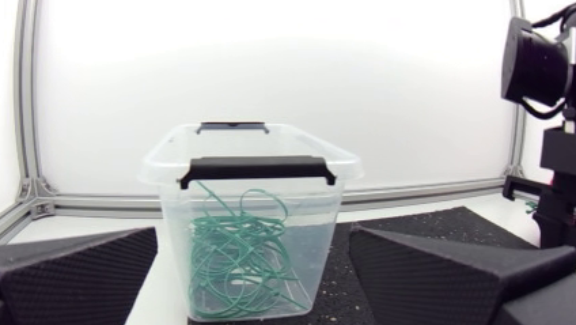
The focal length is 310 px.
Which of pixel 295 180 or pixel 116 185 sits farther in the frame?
pixel 116 185

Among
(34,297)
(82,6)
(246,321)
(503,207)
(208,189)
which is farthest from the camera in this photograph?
(503,207)

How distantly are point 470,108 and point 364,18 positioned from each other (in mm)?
407

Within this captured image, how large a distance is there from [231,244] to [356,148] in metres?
0.488

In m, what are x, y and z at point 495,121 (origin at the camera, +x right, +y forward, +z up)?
(0.648, 0.795, 0.118)

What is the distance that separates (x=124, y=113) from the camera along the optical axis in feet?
1.786

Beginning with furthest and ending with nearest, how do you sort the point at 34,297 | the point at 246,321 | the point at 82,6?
the point at 82,6
the point at 246,321
the point at 34,297

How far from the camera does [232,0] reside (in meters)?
0.546

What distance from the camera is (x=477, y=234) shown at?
1.650ft

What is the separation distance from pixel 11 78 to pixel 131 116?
28.4 centimetres

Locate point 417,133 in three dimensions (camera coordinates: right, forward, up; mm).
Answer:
(327, 723, 69)

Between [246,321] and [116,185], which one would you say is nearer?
[246,321]

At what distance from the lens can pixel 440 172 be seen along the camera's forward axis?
0.770 m

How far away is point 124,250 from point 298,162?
17.9 cm

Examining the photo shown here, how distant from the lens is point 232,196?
23.5 centimetres

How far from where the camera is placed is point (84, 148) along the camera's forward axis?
21.11 inches

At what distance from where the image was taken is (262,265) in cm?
27.2

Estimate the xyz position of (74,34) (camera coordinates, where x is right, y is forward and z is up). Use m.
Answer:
(-0.428, 0.475, 0.261)

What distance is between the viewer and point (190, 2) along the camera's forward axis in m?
0.526

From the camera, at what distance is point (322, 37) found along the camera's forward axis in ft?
1.999

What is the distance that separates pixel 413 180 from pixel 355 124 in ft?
0.760

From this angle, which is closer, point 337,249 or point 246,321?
point 246,321

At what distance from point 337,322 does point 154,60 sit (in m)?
0.541
